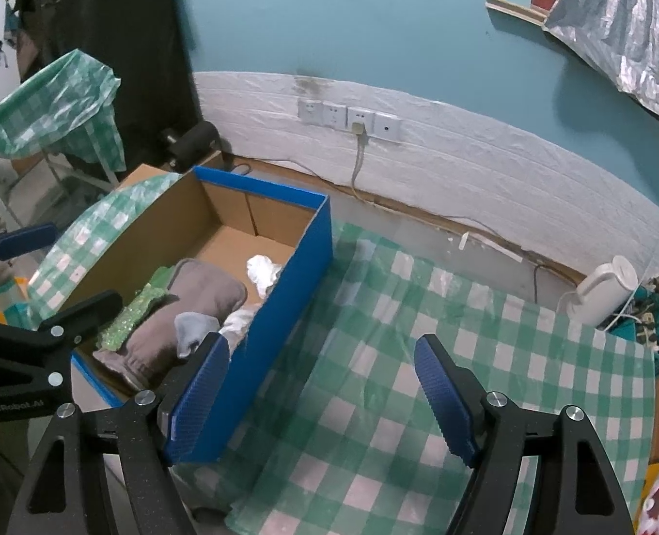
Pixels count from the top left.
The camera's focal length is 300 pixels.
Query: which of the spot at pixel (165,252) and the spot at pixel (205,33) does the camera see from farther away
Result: The spot at pixel (205,33).
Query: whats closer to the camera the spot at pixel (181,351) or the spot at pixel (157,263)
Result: The spot at pixel (181,351).
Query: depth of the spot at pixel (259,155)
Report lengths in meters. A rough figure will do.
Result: 1.12 m.
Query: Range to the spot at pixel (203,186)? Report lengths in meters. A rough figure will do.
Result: 0.41 m.
